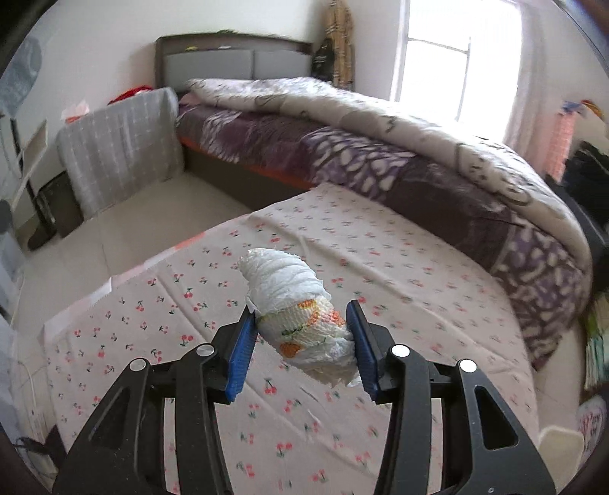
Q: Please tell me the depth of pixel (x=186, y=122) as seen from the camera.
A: Pixel (x=186, y=122) sits about 905 millimetres away.
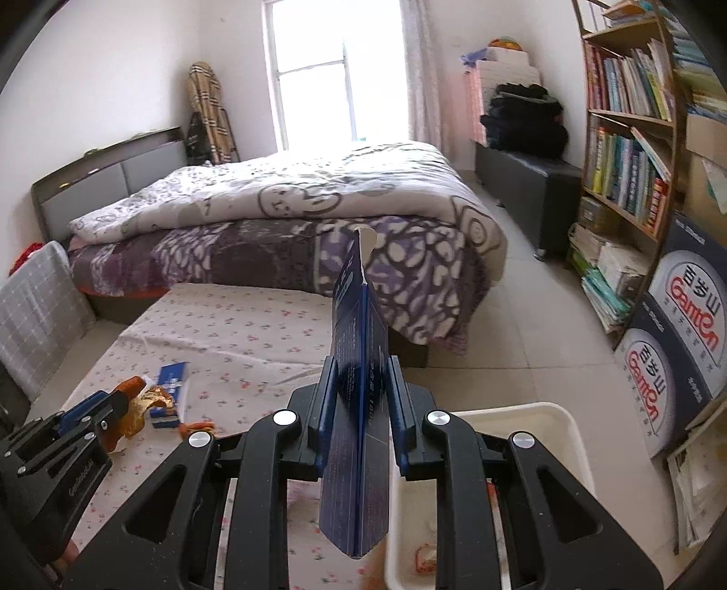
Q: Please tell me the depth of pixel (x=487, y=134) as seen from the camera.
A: Pixel (x=487, y=134) sits about 1402 millimetres away.
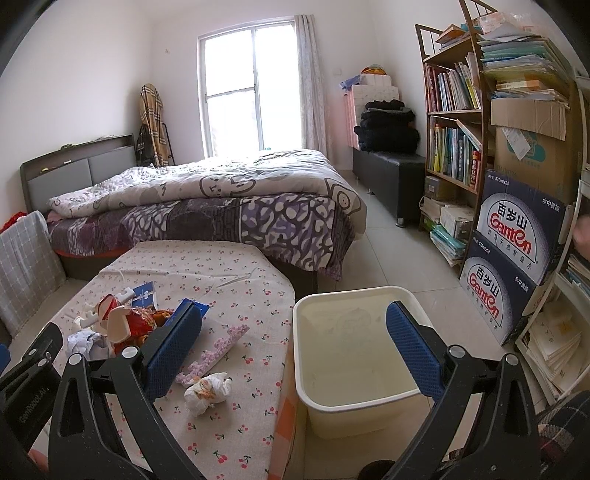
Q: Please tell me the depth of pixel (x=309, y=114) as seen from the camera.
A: Pixel (x=309, y=114) sits about 2152 millimetres away.
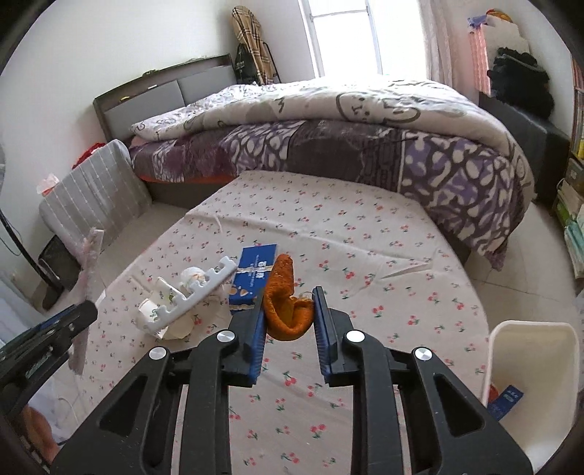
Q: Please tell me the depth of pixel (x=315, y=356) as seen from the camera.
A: Pixel (x=315, y=356) sits about 217 millimetres away.
